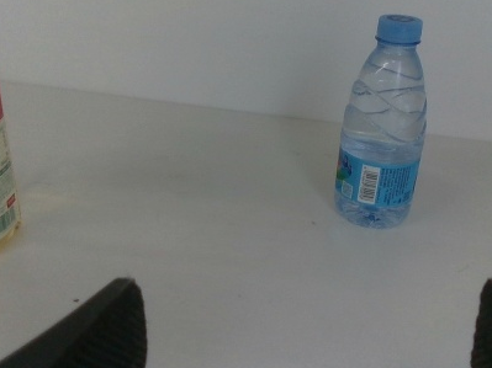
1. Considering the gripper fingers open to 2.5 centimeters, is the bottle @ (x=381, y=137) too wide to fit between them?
yes
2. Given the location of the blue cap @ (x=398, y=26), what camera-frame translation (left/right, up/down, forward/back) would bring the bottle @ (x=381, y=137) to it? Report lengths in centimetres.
0.4 to the right, then 7.3 up, then 4.1 back
